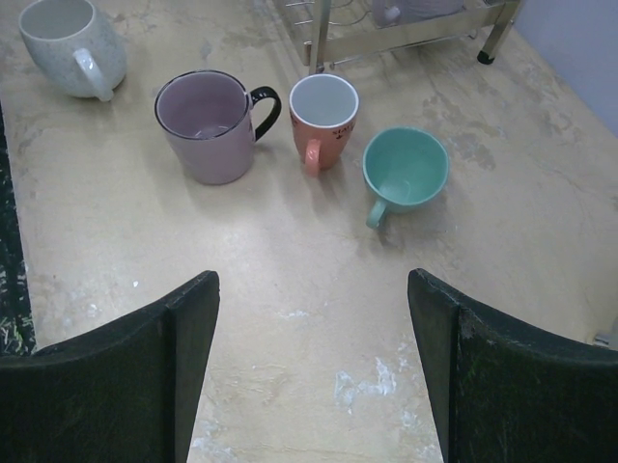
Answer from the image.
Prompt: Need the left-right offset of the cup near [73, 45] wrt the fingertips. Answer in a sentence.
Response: Lining my fingers up with the cup near [73, 45] takes a sideways move of 253 mm left.

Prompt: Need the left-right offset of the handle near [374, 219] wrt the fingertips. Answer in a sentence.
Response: Lining my fingers up with the handle near [374, 219] takes a sideways move of 58 mm right.

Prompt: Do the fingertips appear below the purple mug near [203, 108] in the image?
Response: Yes.

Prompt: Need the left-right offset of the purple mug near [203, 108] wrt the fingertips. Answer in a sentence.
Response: Lining my fingers up with the purple mug near [203, 108] takes a sideways move of 120 mm left.

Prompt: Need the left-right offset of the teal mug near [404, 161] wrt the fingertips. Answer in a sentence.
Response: Lining my fingers up with the teal mug near [404, 161] takes a sideways move of 100 mm right.

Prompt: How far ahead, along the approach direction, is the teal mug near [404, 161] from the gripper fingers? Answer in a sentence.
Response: In the pointing direction, the distance still to close between the jaws and the teal mug near [404, 161] is 247 mm.

